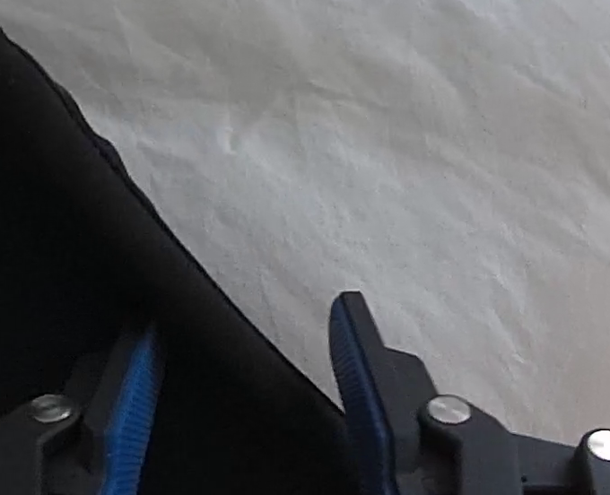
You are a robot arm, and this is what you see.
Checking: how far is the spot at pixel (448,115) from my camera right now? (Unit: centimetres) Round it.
It's about 18 centimetres away.
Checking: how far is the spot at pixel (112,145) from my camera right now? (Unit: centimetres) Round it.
It's about 16 centimetres away.
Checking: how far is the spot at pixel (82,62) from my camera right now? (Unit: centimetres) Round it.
It's about 16 centimetres away.
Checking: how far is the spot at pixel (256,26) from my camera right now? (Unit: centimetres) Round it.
It's about 17 centimetres away.
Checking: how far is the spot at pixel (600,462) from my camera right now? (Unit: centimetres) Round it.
It's about 7 centimetres away.
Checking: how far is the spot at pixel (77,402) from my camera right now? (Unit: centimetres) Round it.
It's about 8 centimetres away.
